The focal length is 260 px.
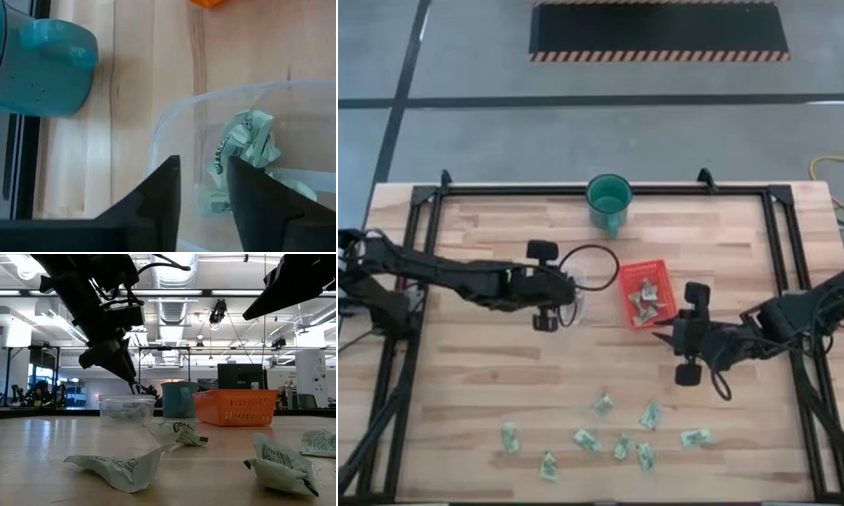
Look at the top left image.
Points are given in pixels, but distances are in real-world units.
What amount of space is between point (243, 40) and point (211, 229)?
14.7 cm

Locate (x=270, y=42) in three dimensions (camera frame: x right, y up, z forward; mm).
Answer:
(75, 61, 182)

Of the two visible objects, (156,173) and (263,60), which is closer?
(156,173)

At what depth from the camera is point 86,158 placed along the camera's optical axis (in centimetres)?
28.0

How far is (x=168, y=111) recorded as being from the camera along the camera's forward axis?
226 millimetres

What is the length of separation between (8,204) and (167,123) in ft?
0.797

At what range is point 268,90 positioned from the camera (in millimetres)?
179

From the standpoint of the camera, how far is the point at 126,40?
26.6 cm

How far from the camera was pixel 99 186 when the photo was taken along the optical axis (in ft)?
0.868

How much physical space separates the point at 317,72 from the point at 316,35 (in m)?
0.026

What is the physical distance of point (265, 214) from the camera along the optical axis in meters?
0.067

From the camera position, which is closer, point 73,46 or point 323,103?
point 323,103

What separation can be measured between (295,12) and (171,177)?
0.161m

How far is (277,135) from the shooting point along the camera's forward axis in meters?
0.172

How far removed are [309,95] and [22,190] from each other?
1.091ft

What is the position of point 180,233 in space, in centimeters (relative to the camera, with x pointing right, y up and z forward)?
(1.0, -8.7, 20.7)

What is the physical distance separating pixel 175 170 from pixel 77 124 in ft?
0.767

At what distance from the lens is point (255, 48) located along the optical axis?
188 millimetres

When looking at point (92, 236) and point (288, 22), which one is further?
point (288, 22)

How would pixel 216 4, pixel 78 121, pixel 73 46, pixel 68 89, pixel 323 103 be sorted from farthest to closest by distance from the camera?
pixel 78 121, pixel 68 89, pixel 73 46, pixel 216 4, pixel 323 103

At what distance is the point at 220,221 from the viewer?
0.612ft

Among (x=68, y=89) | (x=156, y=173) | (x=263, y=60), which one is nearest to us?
(x=156, y=173)

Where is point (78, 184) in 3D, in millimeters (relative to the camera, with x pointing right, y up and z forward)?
(-98, -64, 284)
